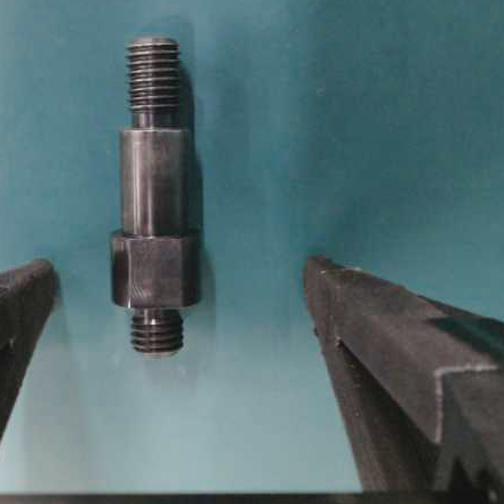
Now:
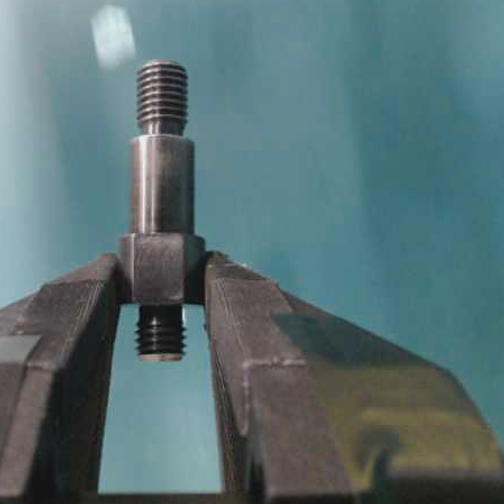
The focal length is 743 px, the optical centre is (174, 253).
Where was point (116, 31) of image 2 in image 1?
out of view
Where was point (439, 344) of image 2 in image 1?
[496, 283]
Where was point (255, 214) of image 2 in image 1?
[306, 75]
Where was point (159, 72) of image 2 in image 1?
moved
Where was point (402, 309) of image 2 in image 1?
[465, 234]
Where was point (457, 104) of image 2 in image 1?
out of view
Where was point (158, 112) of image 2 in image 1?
moved
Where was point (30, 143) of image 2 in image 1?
out of view
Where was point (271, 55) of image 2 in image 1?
out of view
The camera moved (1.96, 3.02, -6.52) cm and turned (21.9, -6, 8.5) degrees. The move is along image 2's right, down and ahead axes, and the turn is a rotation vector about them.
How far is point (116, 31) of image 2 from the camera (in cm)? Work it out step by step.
Match in image 1: out of view, so can't triangulate
Depth by eye ~ 23.6 cm
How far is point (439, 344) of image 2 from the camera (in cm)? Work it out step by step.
Match in image 1: (496, 283)
Lens distortion: small
Without the rotation = (496, 283) rotated by (-21.9, 6, -8.5) degrees = (650, 533)
Parallax in x = 650 - 439 = 211 px
Pixels from centre = 650 - 174 = 476 px
Depth = (focal length * move right - pixels from centre * move ahead) / parallax = (743 * 1.96 - 476 * (-6.52)) / 211 = (1456.28 - (-3103.52)) / 211 = 4559.8 / 211 = 21.6 cm
